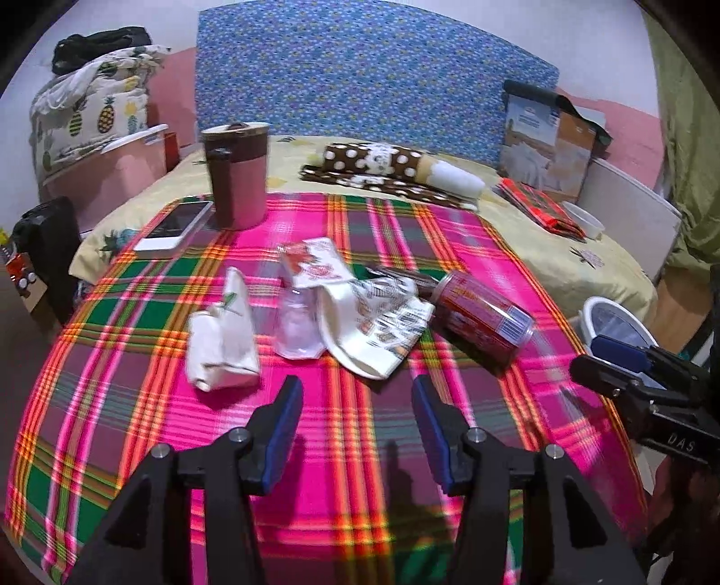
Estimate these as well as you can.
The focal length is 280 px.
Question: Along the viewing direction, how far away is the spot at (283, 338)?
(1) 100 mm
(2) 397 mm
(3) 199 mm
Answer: 3

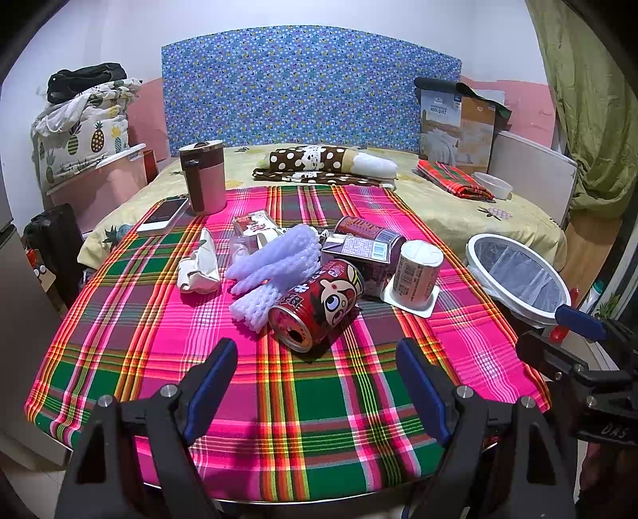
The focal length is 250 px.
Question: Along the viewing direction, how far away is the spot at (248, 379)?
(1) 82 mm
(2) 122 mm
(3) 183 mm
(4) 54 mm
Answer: 3

